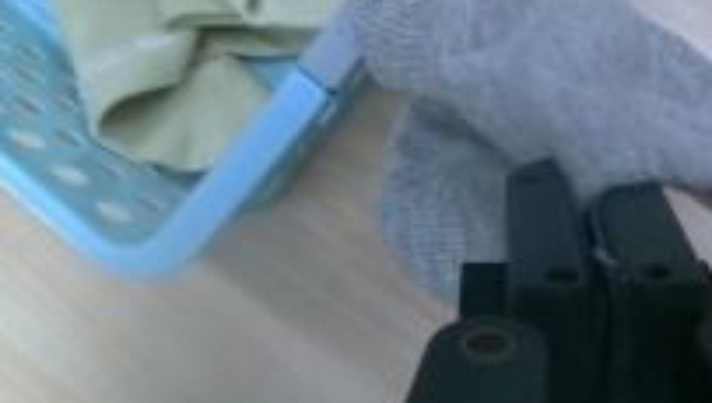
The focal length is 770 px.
### From the camera's point of view, how much farther is pixel 296,282 than pixel 583,376? Measure in cm.
~19.5 cm

### ok so pixel 75,36 and pixel 138,275, which one is further away from the camera in this shot
pixel 75,36

### Determine whether pixel 359,222 or pixel 583,387 is closer to the camera.
pixel 583,387

### Pixel 47,92 closer than 10 cm to the lens? True or false?
false

### How far are pixel 583,387 and pixel 138,275 from each other? Measure in cm.
~13.4 cm

### For the log: distance between pixel 47,92 and pixel 75,36? Measure in cm.
~2.2 cm

### How far is pixel 296,282 from pixel 583,376? Measure in cm.
~20.0 cm

